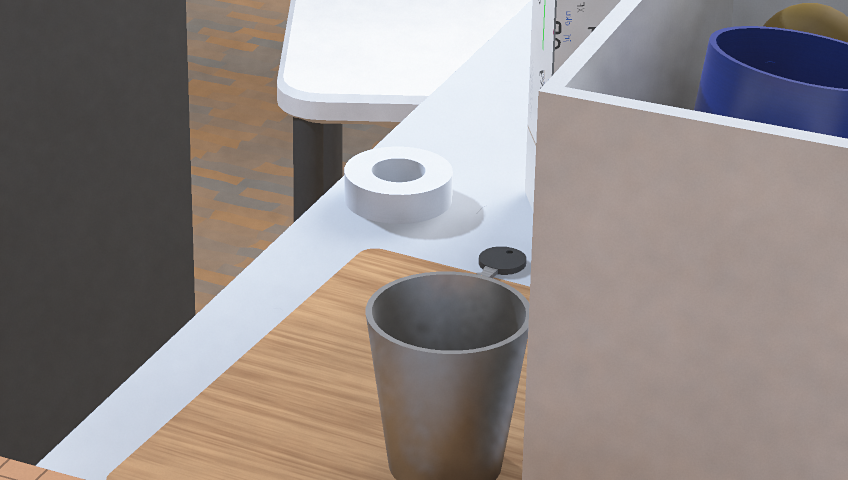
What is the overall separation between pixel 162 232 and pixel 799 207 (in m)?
1.020

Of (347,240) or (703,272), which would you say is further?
(347,240)

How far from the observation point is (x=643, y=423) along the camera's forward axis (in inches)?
44.54

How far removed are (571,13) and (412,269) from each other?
170 millimetres

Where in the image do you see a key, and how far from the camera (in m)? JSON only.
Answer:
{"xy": [501, 261], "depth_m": 1.393}

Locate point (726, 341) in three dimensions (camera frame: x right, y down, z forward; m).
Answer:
(0.134, 0.045, 1.095)

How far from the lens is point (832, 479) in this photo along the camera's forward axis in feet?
3.625

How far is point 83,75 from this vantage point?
6.001 feet

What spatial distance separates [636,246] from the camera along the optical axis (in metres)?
1.092

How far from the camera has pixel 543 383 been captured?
1.143 metres

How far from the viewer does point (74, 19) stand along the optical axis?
1.800 meters

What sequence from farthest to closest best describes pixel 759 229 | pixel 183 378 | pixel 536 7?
1. pixel 536 7
2. pixel 183 378
3. pixel 759 229

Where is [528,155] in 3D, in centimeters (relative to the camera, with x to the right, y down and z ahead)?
(6.2, -5.0, 146.0)

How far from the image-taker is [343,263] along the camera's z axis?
1.397 m

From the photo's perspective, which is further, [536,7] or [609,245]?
[536,7]

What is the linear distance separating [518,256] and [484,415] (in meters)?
0.245

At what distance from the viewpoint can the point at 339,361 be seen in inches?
51.20
